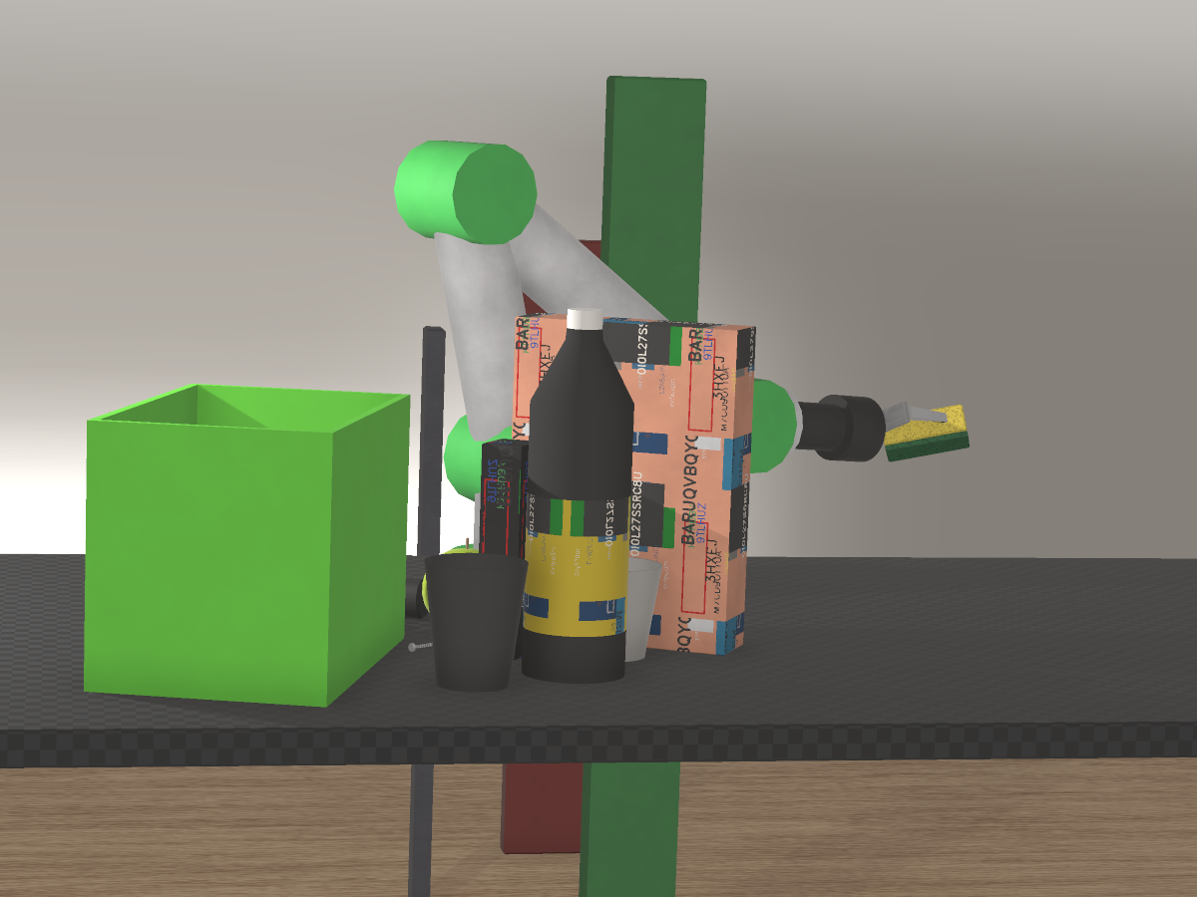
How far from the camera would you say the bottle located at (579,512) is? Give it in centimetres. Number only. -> 242
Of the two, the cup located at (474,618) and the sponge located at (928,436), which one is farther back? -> sponge
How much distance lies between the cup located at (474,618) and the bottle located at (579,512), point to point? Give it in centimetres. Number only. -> 13
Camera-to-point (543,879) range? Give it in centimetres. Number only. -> 516
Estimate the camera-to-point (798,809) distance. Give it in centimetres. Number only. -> 572
